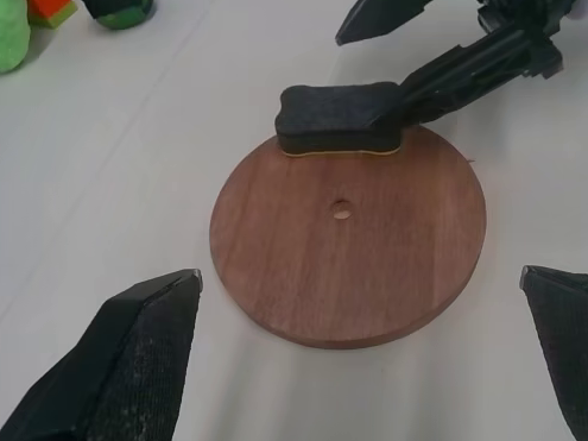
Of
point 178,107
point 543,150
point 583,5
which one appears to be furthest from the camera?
point 178,107

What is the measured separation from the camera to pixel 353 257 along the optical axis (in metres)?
0.225

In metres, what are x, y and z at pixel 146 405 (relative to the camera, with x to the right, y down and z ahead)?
(-0.023, 0.029, 0.074)

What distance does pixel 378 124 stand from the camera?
24.2 cm

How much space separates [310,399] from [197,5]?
340 mm

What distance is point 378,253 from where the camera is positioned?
0.223m

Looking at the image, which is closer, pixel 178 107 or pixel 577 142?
pixel 577 142

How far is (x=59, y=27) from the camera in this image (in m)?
0.425

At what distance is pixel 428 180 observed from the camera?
24.2 centimetres

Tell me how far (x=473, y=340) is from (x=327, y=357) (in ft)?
0.217

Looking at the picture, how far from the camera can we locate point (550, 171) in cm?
24.2

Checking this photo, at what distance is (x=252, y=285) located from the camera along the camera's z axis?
0.228 meters

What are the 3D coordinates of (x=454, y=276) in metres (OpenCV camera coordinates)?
(0.073, 0.026, 0.209)

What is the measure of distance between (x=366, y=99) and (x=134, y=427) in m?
0.215

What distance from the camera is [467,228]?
0.221 m

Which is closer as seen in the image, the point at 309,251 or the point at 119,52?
the point at 309,251

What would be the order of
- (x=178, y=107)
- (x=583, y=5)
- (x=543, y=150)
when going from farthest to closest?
1. (x=178, y=107)
2. (x=543, y=150)
3. (x=583, y=5)

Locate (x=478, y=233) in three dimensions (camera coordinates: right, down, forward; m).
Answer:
(0.088, 0.006, 0.219)

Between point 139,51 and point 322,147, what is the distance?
20.6 cm

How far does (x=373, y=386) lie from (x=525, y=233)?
0.107 meters

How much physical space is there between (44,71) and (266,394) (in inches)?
12.94

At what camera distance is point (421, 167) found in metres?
0.247

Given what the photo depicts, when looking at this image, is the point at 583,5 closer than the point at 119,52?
Yes
